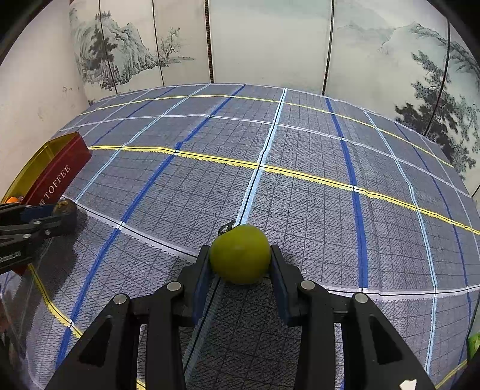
Question: To grasp the green tomato, what opening width is needed?
Answer: 1.4 inches.

